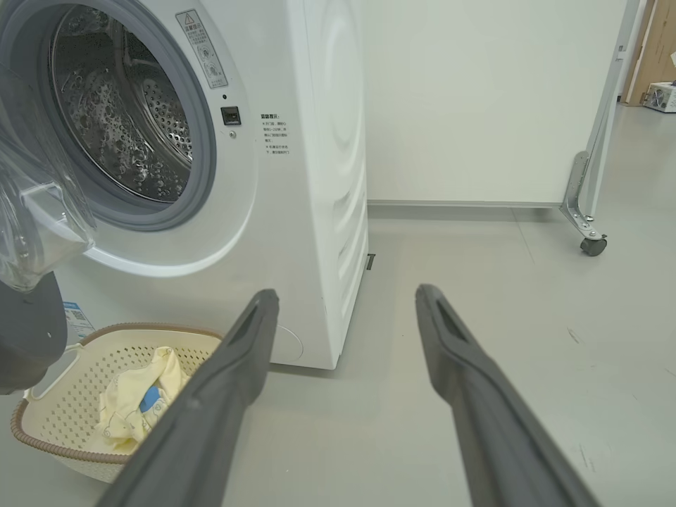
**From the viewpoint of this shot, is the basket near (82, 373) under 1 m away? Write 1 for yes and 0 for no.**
1

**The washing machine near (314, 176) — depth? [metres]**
0.438

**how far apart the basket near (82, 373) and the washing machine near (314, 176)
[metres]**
0.506

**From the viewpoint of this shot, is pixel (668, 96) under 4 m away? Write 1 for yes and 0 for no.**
1

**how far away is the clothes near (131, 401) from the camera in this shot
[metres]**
0.493

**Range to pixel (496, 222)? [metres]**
1.092

